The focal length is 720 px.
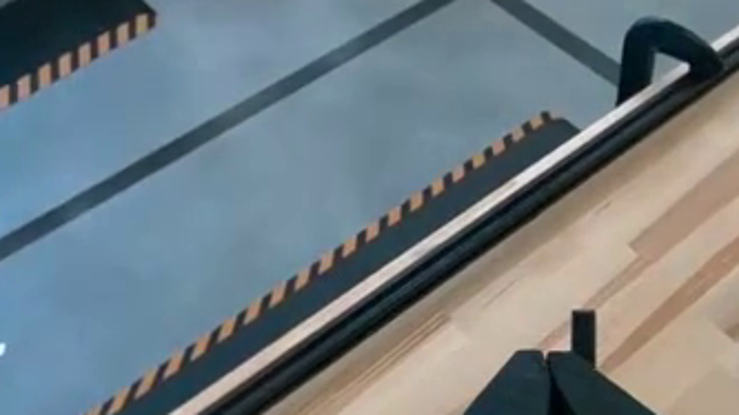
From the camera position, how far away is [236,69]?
7.281 feet

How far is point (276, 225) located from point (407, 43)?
0.71 metres

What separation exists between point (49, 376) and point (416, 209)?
2.901 ft

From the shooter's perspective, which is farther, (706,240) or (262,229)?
(262,229)

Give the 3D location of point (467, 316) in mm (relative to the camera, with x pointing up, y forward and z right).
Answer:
(-83, 539, 75)

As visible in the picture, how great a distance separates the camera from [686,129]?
2.005 ft

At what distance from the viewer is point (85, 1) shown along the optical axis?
8.513 ft

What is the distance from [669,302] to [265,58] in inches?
73.68

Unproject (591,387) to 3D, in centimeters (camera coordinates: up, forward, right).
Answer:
(-2.2, 8.5, 2.8)

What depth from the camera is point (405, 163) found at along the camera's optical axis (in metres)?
1.86

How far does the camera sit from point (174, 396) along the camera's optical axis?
5.120ft

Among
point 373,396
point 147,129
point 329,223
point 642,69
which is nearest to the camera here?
point 373,396

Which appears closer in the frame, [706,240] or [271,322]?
[706,240]

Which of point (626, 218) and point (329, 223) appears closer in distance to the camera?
point (626, 218)

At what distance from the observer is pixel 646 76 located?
679mm

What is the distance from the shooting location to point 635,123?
2.021 ft

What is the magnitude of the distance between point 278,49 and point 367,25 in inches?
10.79

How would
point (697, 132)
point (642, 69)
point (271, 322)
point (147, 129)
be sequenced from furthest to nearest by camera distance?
1. point (147, 129)
2. point (271, 322)
3. point (642, 69)
4. point (697, 132)

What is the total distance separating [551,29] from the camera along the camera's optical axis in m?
2.09

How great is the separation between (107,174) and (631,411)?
208.6 centimetres

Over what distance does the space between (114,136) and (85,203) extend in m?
0.24

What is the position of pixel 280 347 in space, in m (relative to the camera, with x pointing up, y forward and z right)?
(-0.104, 0.542, -0.064)

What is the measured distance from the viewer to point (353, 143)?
1.94m
